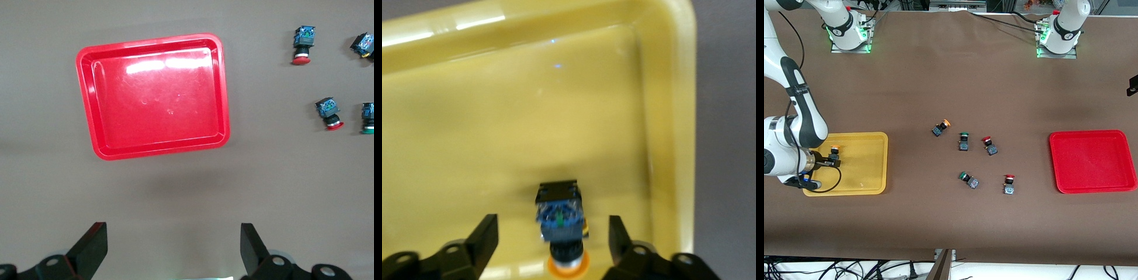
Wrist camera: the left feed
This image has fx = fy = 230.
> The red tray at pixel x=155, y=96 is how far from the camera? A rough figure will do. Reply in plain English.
Looking through the camera, the red tray at pixel x=155, y=96 is about 55 cm away.
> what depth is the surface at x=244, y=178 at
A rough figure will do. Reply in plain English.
Looking through the camera, the surface at x=244, y=178 is about 60 cm away.
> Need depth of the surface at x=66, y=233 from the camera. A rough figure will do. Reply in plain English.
The camera is separated from the surface at x=66, y=233 by 62 cm.
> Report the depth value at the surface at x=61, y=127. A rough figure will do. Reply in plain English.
Along the camera's viewing axis, the surface at x=61, y=127 is 56 cm out.
